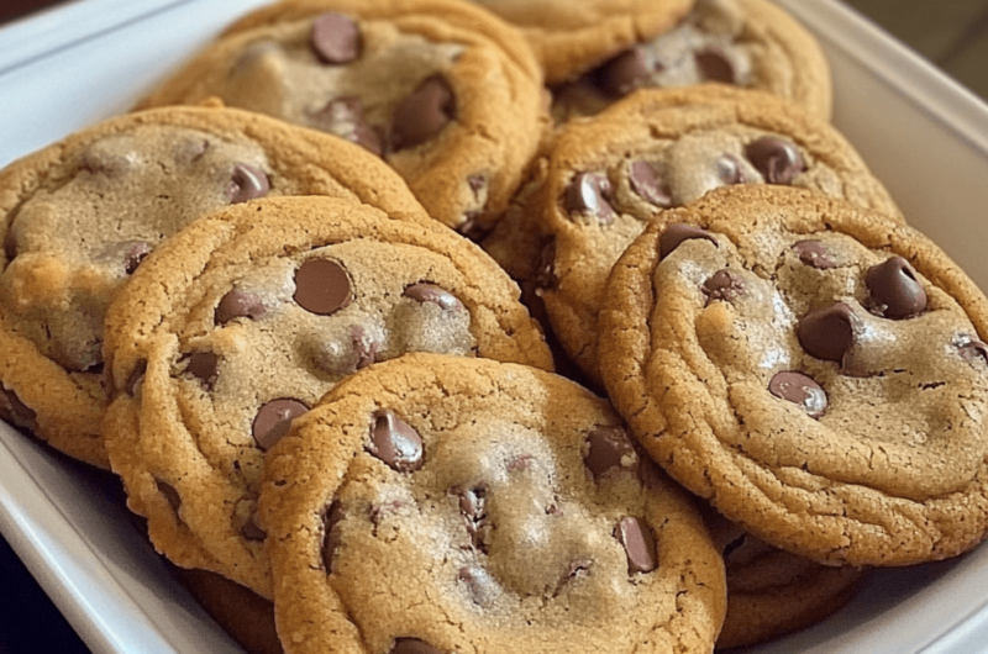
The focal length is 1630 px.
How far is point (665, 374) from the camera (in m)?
0.27
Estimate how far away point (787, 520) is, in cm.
25.9
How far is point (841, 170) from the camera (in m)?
0.32
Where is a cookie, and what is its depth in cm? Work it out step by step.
Location: (274, 352)
Endpoints: (111, 463), (448, 230)
Size in the image = √((448 - 111)² + (463 - 230)²) = 410 px
True size ≈ 6.9 cm
Depth = focal length × true size / size in the image = 1630 × 6.9 / 410 = 27.4 cm
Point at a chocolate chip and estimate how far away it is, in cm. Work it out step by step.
Location: (422, 114)
Endpoints: (394, 148), (448, 84)
Size in the image = √((448 - 394)² + (148 - 84)²) = 84 px
True size ≈ 1.6 cm
Depth = focal length × true size / size in the image = 1630 × 1.6 / 84 = 31.0 cm
